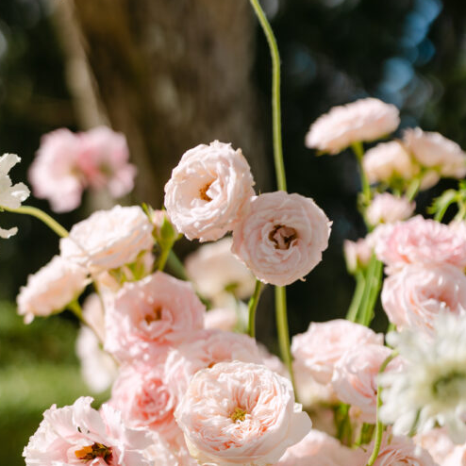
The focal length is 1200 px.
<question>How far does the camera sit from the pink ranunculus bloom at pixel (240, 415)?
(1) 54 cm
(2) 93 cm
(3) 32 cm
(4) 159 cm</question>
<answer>(1)</answer>
